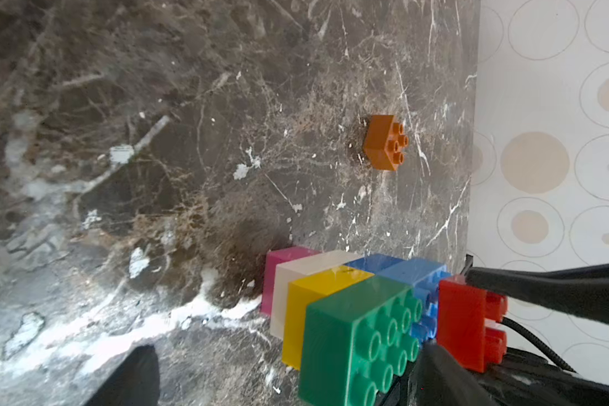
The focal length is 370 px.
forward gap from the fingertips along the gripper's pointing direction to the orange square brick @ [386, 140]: 20.1 cm.
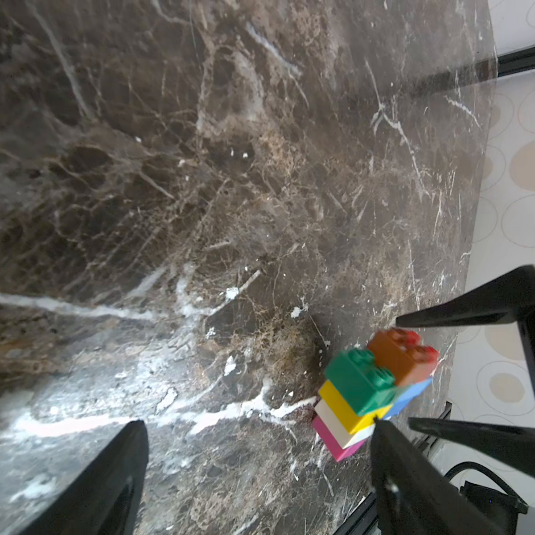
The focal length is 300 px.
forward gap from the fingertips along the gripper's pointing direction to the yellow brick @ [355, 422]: 6.5 cm.
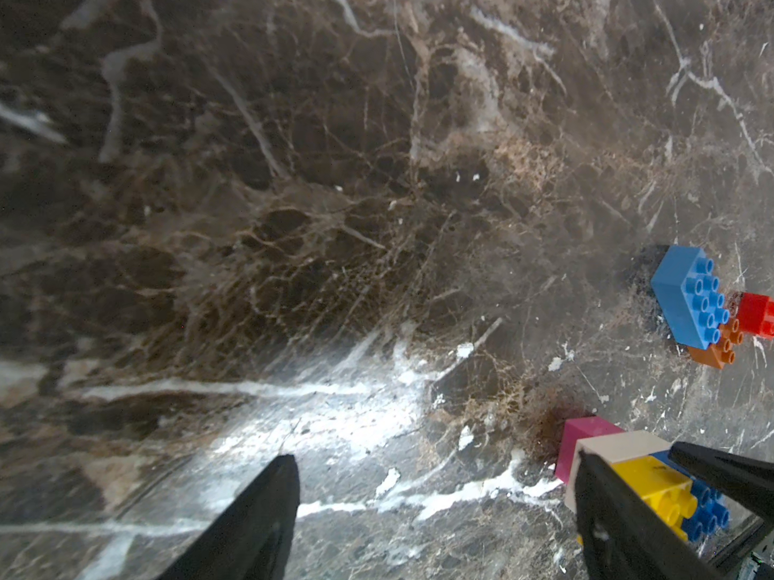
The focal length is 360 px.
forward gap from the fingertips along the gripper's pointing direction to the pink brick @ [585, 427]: 8.0 cm.
